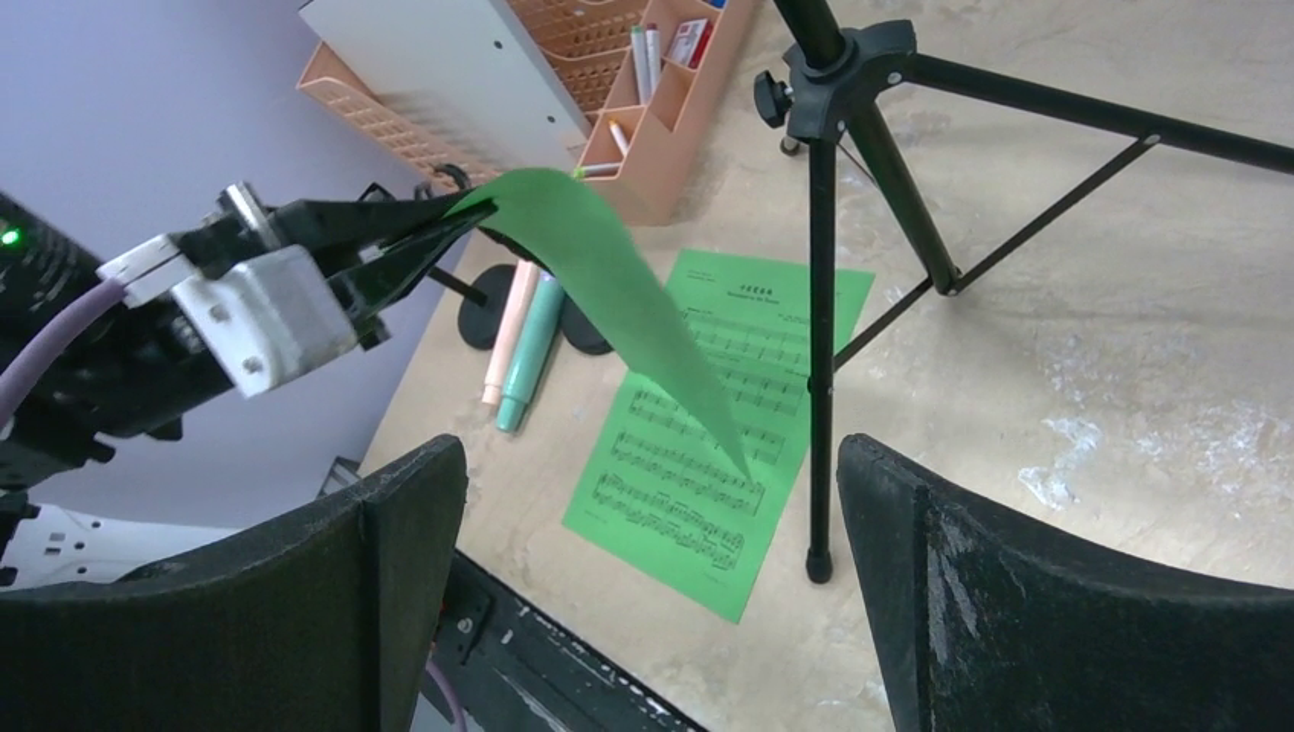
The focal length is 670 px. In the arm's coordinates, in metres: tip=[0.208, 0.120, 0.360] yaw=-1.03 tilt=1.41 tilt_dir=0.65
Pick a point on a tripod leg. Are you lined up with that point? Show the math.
Tripod leg: at (820, 148)
Where the gripper would land if lowered vertically: (993, 614)
Error right in the image ~ 0.010 m, after correcting for the viewing angle (in raw pixels, the point is left of the landing spot)
Error up in the image ~ 0.188 m
Image right, in the arm's axes = (cos(yaw), sin(yaw)) = (cos(-1.03), sin(-1.03)) = (0.515, -0.857)
Image up, in the arm's axes = (-sin(yaw), cos(yaw)) = (0.857, 0.515)
Move = error right * image right + error up * image up = 0.010 * (0.515, -0.857) + 0.188 * (0.857, 0.515) = (0.166, 0.088) m
Target = tip + move = (0.208, 0.120) + (0.166, 0.088) = (0.374, 0.208) m
Distance to move = sqrt(0.166**2 + 0.088**2) = 0.188 m
Lined up (within 0.02 m)? 0.188 >= 0.02, so no
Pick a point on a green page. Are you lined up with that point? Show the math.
Green page: at (667, 507)
Where the gripper would land if lowered vertically: (993, 614)
Error right in the image ~ -0.237 m
Error up in the image ~ 0.108 m
Image right, in the arm's axes = (cos(yaw), sin(yaw)) = (cos(-1.03), sin(-1.03)) = (0.515, -0.857)
Image up, in the arm's axes = (-sin(yaw), cos(yaw)) = (0.857, 0.515)
Move = error right * image right + error up * image up = -0.237 * (0.515, -0.857) + 0.108 * (0.857, 0.515) = (-0.029, 0.259) m
Target = tip + move = (0.208, 0.120) + (-0.029, 0.259) = (0.179, 0.379) m
Distance to move = sqrt((-0.029)**2 + 0.259**2) = 0.261 m
Lined up (within 0.02 m)? 0.261 >= 0.02, so no
